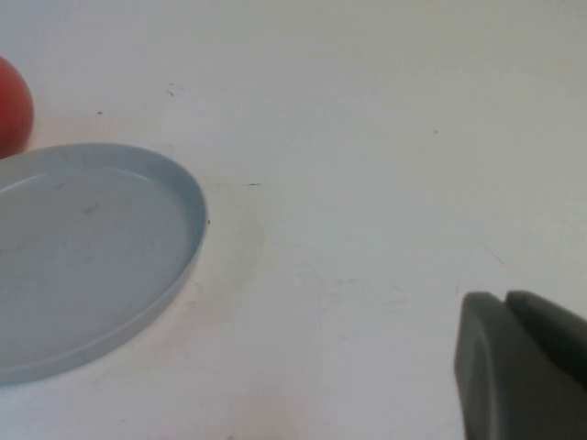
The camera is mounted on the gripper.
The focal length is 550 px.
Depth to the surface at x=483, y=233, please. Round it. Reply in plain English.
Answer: 33 cm from the camera.
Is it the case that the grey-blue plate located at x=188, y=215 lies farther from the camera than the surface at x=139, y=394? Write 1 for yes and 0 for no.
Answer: 1
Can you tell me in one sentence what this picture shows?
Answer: A round, shallow plate sits on a scuffed pale surface with part of a red rounded object behind it, while a dark gripper part pokes in at the lower right.
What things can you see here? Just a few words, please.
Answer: A plate, a red rounded object, a white surface and a dark gripper part.
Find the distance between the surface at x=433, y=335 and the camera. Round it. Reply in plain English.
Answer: Around 27 cm.
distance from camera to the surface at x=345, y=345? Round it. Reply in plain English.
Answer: It's 27 cm away.
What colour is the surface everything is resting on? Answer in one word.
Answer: White
